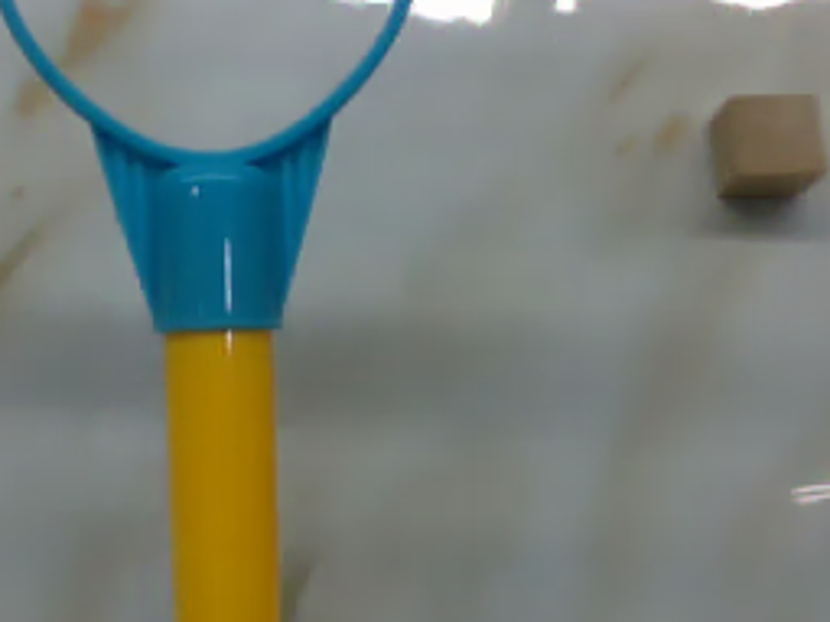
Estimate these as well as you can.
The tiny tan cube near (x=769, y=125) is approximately 2.4 centimeters in width.
